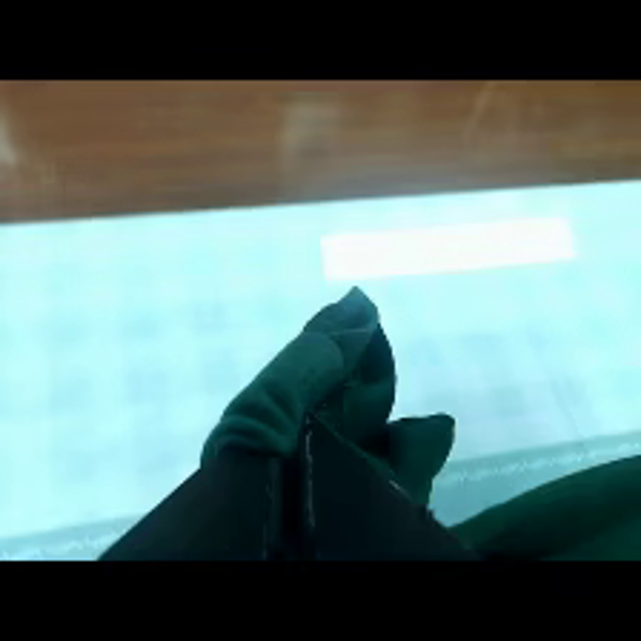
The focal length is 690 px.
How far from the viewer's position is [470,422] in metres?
0.74

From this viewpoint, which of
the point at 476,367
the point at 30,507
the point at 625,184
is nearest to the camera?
the point at 30,507

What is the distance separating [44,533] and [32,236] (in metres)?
0.35

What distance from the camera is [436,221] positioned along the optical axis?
884mm

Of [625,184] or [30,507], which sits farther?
[625,184]

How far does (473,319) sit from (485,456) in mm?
173

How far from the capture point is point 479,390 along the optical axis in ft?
2.51

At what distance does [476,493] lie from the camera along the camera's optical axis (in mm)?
699

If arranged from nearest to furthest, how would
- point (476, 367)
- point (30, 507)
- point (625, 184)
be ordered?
point (30, 507) → point (476, 367) → point (625, 184)

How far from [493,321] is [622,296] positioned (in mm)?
187

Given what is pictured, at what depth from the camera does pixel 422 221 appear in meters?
0.88

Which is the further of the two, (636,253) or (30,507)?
(636,253)

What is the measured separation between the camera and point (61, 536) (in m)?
0.61

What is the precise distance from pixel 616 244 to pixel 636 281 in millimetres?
60

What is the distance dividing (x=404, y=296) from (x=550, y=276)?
20.1 cm

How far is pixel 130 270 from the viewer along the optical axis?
2.554ft

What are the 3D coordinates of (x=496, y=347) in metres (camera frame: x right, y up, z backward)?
(0.230, -0.019, -0.798)

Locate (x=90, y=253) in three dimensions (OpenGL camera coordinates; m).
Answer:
(-0.238, 0.089, -0.784)

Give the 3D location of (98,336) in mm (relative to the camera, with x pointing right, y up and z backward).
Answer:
(-211, -5, -728)

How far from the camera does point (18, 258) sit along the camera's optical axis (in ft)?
2.51

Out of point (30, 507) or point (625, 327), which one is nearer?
point (30, 507)

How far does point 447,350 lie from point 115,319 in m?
0.37

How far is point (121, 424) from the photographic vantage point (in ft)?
2.23
